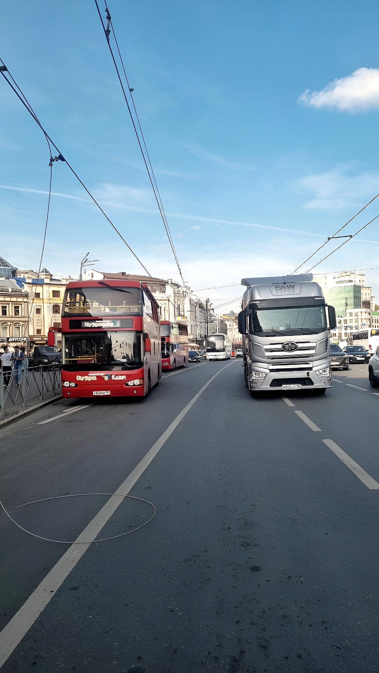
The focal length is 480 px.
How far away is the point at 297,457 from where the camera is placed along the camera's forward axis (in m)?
6.67

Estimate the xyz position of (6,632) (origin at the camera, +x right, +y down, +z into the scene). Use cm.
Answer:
(-105, 170, 272)

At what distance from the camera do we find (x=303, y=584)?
3176 mm

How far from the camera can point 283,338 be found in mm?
13461

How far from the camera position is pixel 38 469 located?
657 cm

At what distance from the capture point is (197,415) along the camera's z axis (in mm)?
11070

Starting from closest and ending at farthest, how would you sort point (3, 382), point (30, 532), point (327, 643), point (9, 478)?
point (327, 643)
point (30, 532)
point (9, 478)
point (3, 382)

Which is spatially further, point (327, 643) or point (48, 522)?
point (48, 522)

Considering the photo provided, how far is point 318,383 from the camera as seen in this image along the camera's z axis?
44.2ft

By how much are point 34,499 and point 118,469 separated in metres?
1.35

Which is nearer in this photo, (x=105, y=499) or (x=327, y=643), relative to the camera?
(x=327, y=643)

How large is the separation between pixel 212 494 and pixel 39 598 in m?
2.38

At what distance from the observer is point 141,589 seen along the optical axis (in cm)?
313

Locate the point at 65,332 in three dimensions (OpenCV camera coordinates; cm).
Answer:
(-367, -11, 1409)

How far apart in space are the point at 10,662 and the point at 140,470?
3742mm

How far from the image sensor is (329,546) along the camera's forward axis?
3.72 meters

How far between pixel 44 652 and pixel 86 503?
2.42 metres

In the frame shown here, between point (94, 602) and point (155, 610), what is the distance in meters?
0.41

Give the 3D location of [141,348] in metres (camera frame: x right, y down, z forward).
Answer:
(-1.43, 0.35, 14.27)

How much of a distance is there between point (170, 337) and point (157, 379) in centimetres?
1466

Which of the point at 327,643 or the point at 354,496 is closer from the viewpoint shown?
the point at 327,643

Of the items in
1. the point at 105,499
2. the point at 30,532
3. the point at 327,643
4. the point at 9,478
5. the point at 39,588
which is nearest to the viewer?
the point at 327,643

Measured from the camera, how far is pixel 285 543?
3805 mm
